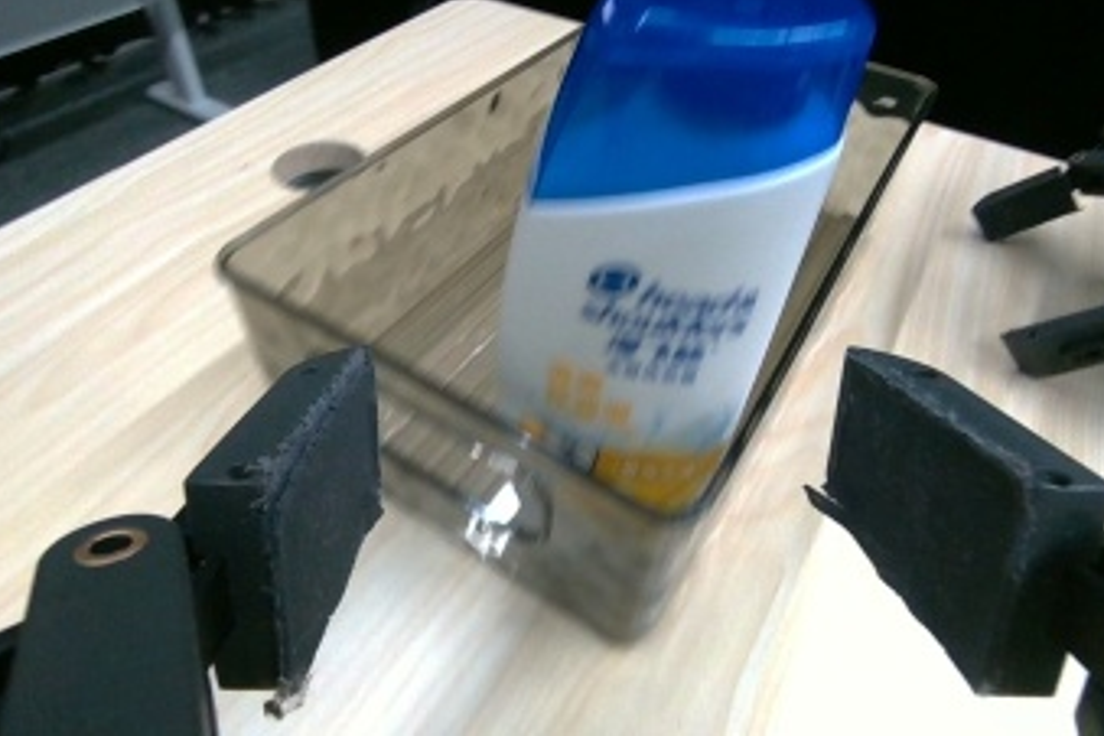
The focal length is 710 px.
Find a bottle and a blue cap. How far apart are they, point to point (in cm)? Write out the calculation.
Bottle: pixel (688, 151), depth ≈ 11.4 cm
Blue cap: pixel (724, 47), depth ≈ 10.5 cm
Offset in the image plane ≈ 1.4 cm
Depth offset = 11.4 - 10.5 = 0.9 cm
Straight-line distance = sqrt(offset in the image plane^2 + depth offset^2) = sqrt(1.4^2 + 0.9^2) = 1.7 cm
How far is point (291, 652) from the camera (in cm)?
7.1
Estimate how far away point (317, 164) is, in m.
0.390
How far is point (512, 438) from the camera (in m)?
0.166
